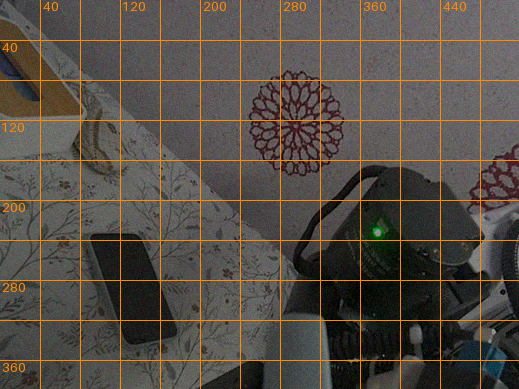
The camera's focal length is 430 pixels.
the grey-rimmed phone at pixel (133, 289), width It measures about 7.3cm.
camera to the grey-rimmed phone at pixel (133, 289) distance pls Roughly 52.3cm from the viewpoint.
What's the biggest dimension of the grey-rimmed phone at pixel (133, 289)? 14.8cm or so.
